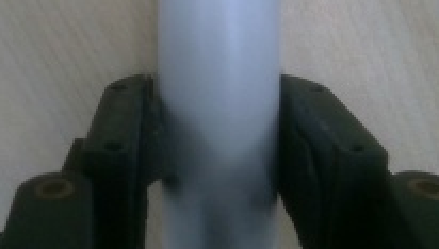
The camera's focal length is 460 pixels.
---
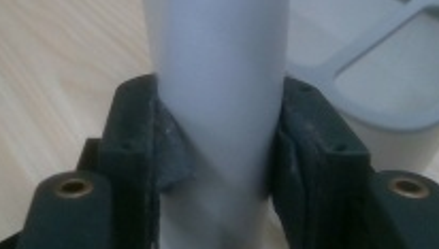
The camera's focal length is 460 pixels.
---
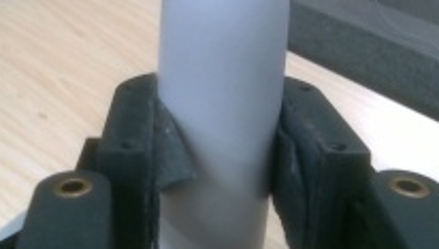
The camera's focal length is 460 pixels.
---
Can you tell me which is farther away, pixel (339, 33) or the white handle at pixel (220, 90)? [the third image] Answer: Pixel (339, 33)
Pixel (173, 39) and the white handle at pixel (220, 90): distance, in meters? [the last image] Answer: About 0.013 m
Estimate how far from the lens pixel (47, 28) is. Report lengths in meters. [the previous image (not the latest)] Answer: About 0.335 m
